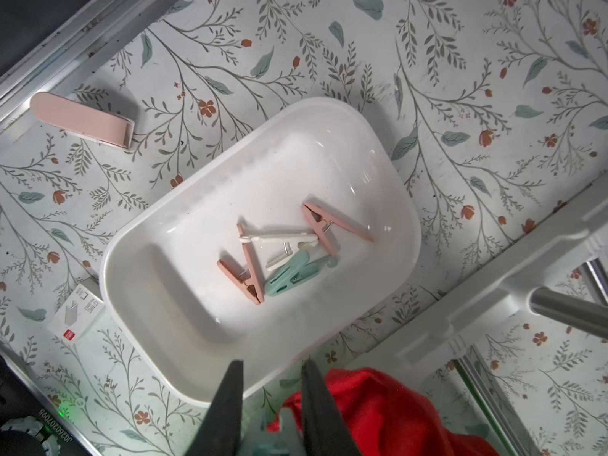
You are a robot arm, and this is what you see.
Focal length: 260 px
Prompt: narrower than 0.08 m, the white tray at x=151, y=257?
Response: nope

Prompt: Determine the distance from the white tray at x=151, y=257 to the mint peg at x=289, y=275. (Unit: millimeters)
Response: 136

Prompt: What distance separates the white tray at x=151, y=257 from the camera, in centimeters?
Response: 25.1

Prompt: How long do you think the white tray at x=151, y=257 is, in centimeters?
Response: 24.1

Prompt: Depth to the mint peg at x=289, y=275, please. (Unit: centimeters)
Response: 24.9

